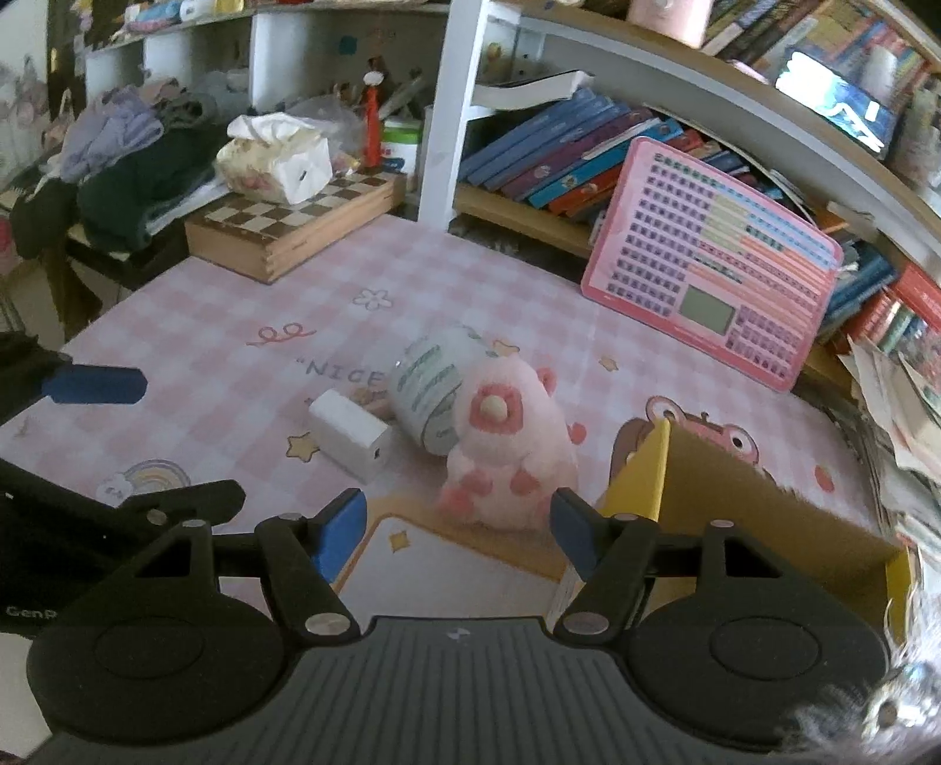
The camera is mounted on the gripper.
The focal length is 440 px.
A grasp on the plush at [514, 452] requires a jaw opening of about 6.9 centimeters.
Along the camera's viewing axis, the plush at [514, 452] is 23.0 centimeters out.
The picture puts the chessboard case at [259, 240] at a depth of 39.0 centimeters.
